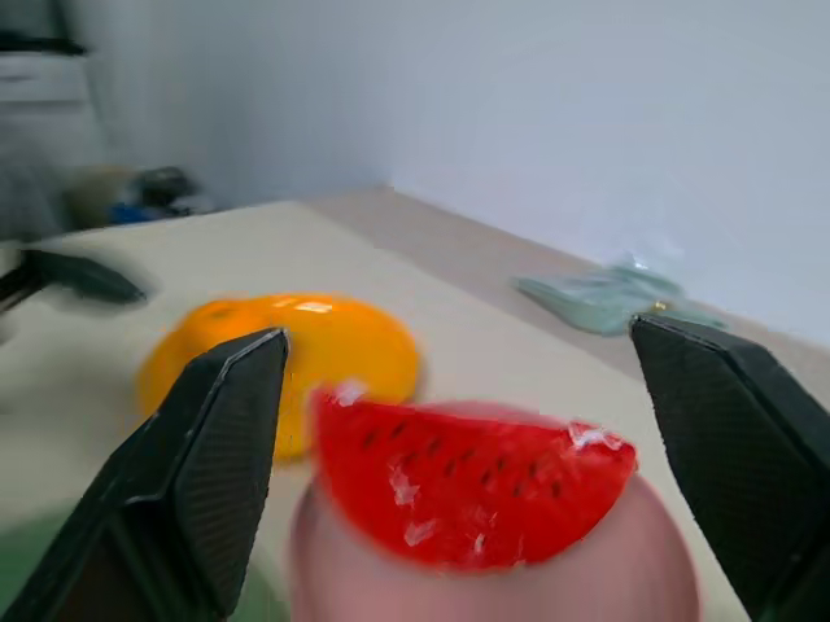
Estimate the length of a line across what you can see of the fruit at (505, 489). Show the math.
Real span ≈ 13.5 cm
Edge pixels: (319, 476), (618, 498)
Span in pixels = sqrt((618 - 319)^2 + (498 - 476)^2) = 300 px
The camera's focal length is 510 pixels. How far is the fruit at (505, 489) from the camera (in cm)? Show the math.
Distance = focal length * real span / span in pixels = 510 * 13.5 / 300 = 22.9 cm
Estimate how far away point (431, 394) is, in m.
0.374
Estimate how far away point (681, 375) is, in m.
0.083
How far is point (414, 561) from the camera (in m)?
0.225
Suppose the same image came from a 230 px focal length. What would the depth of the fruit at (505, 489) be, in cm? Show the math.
Distance = focal length * real span / span in pixels = 230 * 13.5 / 300 = 10.3 cm
